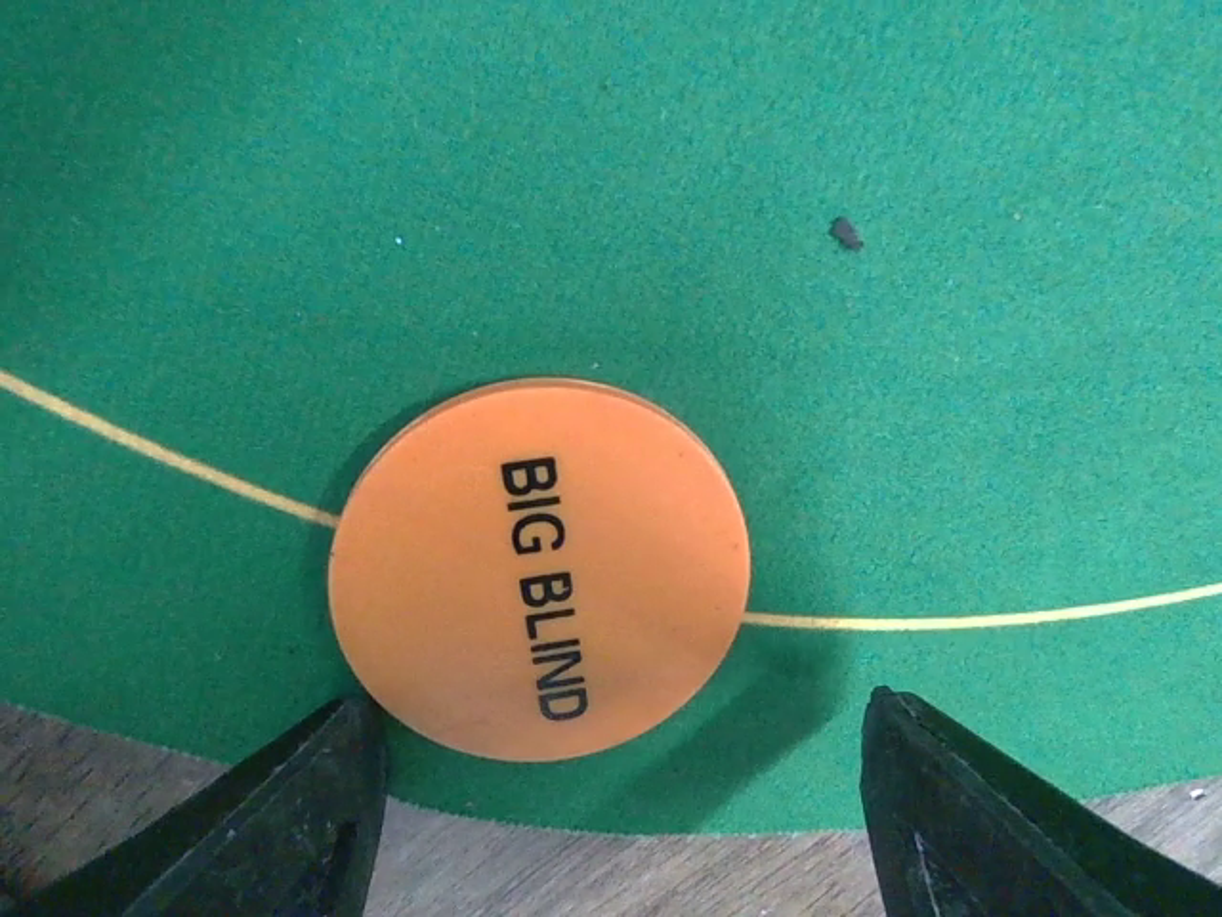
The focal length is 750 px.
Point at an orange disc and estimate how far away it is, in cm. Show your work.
Position in the image: (541, 554)
Opposite edges: (331, 591), (747, 549)
Span in pixels = sqrt((747 - 331)**2 + (591 - 549)**2) = 418 px
Physical span ~ 4.8 cm
Depth = focal length * physical span / span in pixels = 750 * 4.8 / 418 = 8.6 cm
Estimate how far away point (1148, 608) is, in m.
0.106
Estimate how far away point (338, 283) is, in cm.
7.6
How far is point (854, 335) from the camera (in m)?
0.086
